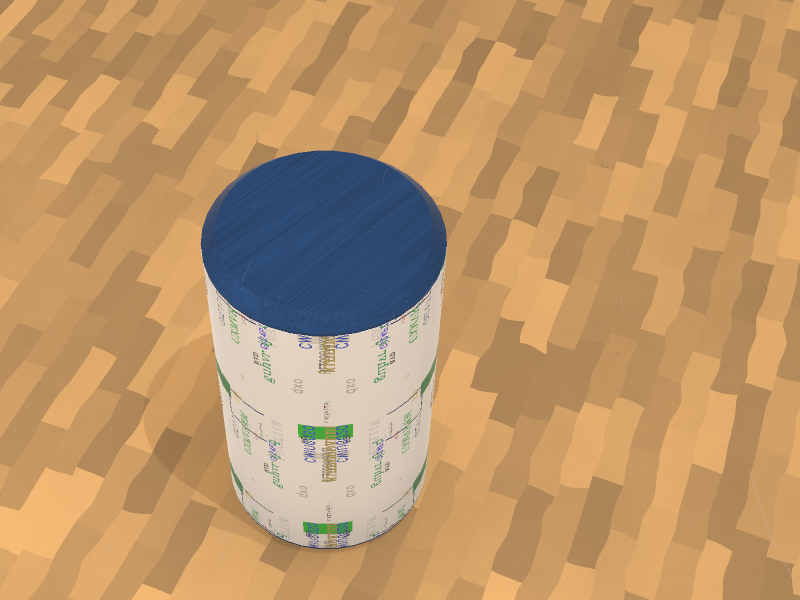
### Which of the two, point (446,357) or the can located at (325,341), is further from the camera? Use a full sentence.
When point (446,357) and the can located at (325,341) are compared by camera distance, the farther is point (446,357).

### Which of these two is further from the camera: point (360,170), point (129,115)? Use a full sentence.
Comparing how far point (360,170) and point (129,115) are from the camera, the farther is point (129,115).

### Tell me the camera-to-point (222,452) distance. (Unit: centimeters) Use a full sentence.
From the lens, point (222,452) is about 43.2cm away.

